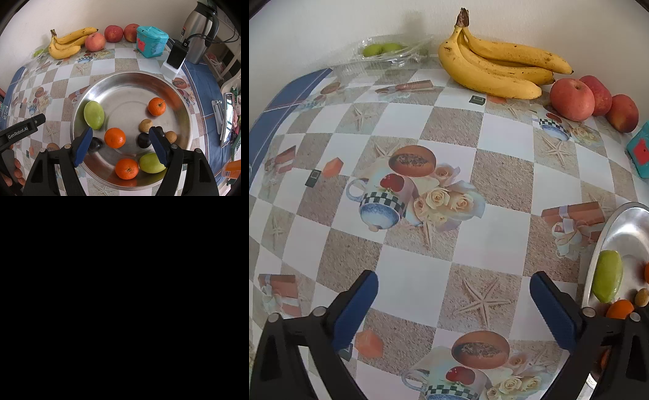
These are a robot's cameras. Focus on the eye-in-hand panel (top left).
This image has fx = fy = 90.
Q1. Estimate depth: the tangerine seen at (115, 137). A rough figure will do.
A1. 0.14 metres.

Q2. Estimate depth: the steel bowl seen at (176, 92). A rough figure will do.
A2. 0.17 metres.

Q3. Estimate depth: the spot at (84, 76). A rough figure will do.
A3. 0.23 metres.

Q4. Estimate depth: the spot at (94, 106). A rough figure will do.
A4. 0.16 metres.

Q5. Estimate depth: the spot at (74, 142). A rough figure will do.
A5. 0.07 metres.

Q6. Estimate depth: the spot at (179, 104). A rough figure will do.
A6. 0.16 metres.

